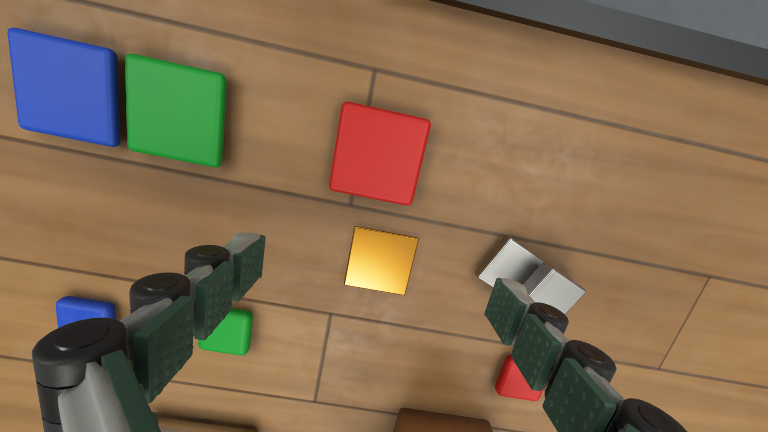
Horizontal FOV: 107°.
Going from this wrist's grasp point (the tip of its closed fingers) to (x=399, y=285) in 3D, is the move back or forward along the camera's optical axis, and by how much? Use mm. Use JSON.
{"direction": "forward", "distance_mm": 196}

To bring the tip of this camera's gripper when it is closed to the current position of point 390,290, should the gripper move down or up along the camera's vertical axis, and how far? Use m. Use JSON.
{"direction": "down", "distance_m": 0.058}

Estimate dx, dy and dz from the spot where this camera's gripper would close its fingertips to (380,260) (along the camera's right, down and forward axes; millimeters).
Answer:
(-2, 21, 187)

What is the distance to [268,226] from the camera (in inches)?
12.77

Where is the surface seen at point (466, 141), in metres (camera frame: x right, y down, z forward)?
(0.087, -0.078, 0.303)

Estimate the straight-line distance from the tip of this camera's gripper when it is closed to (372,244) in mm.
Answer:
182

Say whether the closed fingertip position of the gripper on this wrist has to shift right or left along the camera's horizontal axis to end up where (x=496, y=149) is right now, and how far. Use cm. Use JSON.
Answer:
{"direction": "right", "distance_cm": 12.1}

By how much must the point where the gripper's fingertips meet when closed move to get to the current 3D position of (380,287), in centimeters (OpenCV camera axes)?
(-0.2, 5.4, 19.6)

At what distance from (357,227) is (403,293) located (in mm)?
99

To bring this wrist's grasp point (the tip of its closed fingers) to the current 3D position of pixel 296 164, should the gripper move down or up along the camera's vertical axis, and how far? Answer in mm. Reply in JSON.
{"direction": "up", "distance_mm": 85}

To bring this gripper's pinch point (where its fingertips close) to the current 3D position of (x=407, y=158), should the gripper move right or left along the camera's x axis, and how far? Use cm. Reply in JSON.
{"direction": "right", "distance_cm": 2.5}

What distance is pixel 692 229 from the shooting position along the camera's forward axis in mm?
334

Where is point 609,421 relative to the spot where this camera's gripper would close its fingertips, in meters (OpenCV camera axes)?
(0.069, 0.030, -0.061)

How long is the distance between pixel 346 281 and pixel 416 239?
0.096m

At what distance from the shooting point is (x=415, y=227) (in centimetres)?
32.8

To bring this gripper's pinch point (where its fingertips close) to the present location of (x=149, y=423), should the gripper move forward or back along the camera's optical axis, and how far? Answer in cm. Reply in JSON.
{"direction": "back", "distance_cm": 9.4}

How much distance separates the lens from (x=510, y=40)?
0.279m

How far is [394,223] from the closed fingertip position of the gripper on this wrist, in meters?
0.181

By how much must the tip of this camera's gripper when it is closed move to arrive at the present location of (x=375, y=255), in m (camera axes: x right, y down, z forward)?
(-0.008, 0.015, 0.185)

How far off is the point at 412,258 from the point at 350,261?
0.235ft
